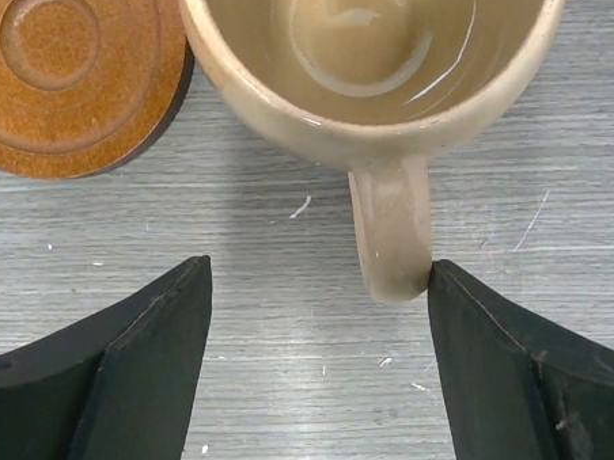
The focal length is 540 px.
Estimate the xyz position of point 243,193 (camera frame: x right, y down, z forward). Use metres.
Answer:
(-0.025, -0.015, 0.217)

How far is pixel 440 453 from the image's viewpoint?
0.226m

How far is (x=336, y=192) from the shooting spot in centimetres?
21.4

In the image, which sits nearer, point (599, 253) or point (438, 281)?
point (438, 281)

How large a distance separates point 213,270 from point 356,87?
0.307ft

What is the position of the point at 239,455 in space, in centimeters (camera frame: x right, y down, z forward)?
(-2.8, 9.6, 23.2)

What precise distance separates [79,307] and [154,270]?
3.6 cm

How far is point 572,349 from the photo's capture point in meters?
0.082

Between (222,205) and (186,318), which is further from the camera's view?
(222,205)

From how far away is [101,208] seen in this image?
0.222 metres

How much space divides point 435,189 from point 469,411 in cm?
11.7

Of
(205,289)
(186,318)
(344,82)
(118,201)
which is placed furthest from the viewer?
(118,201)

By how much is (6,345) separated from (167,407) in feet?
0.515

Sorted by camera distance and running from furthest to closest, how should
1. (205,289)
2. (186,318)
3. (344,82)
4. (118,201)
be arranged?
(118,201), (344,82), (205,289), (186,318)

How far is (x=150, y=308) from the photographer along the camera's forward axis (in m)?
0.106

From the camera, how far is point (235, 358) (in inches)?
8.92

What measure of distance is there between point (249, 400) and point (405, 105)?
13.7 centimetres

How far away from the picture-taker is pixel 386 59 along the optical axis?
198 millimetres

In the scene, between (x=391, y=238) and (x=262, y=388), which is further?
(x=262, y=388)

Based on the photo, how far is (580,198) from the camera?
20.8 cm

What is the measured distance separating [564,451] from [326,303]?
0.514ft

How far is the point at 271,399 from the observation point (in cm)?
22.8

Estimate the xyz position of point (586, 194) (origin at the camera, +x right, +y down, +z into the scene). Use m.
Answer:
(0.111, -0.014, 0.207)
